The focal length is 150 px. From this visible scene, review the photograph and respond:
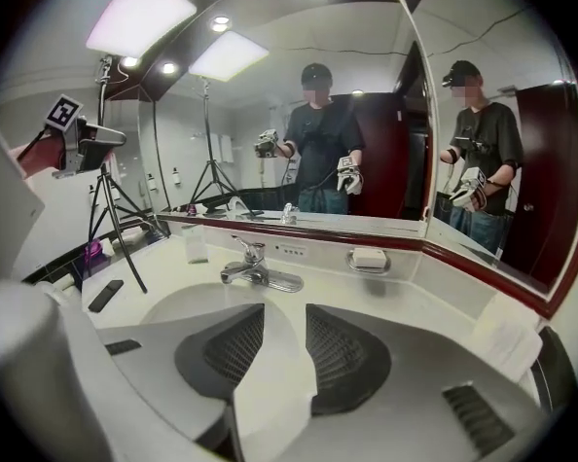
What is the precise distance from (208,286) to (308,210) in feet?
2.864

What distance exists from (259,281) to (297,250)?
0.147m

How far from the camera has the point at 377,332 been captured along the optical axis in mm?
61

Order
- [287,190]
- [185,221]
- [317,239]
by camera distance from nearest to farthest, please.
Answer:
1. [317,239]
2. [185,221]
3. [287,190]

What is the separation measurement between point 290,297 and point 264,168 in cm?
186.9

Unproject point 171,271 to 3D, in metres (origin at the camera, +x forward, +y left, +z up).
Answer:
(0.449, 0.435, -0.153)

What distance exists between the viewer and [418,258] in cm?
30.5

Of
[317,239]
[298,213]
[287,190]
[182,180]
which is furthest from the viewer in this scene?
[287,190]

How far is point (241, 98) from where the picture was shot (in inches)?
58.42

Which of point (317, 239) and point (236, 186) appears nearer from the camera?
point (317, 239)

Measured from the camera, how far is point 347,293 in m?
0.347

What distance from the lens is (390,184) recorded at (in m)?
1.301

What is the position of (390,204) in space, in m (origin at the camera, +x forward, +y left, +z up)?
(1.379, -1.086, 0.278)

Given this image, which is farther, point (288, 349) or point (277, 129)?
point (277, 129)

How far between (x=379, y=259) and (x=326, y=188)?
799 mm

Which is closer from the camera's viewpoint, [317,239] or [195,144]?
[317,239]

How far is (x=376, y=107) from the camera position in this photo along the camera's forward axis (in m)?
1.052

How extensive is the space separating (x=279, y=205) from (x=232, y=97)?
162.4 cm

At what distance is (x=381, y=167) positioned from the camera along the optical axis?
1.267 metres

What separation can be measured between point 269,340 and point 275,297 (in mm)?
114

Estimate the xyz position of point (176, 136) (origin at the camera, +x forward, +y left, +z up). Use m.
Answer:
(1.091, 1.117, 0.940)

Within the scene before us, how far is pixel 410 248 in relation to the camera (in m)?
0.310

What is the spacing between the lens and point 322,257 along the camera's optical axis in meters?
0.424
